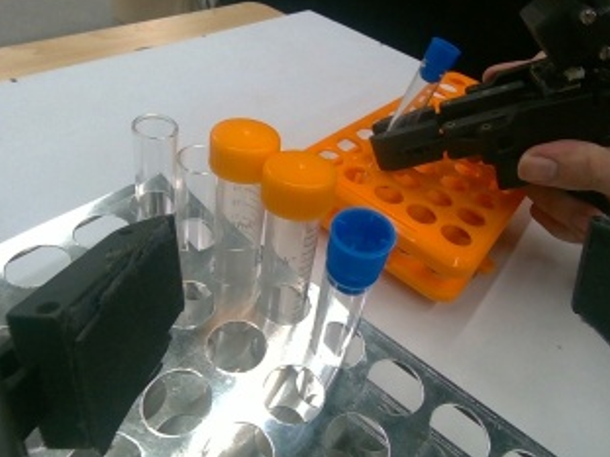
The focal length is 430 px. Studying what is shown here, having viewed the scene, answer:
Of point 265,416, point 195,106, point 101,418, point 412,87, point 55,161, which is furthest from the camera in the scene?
point 195,106

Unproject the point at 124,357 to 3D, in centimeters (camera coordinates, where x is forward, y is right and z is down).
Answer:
(7.1, -2.9, 2.1)

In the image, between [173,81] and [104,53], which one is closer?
[173,81]

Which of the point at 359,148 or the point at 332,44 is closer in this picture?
the point at 359,148

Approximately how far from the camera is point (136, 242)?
0.078 meters

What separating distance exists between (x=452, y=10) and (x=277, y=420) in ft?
3.761

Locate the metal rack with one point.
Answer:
(65, 255)

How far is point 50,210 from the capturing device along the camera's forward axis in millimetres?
261

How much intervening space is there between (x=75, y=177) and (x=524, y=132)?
10.69 inches

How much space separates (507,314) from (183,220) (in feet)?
0.663

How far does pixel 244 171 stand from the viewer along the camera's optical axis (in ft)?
0.402

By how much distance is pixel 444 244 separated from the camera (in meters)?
0.220

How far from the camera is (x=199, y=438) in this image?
0.114 m

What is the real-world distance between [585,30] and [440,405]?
178 millimetres

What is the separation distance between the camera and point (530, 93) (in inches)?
9.25

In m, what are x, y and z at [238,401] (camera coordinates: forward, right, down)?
(0.123, -0.019, 0.049)

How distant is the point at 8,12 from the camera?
1.608 meters

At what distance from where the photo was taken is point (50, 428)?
0.207ft
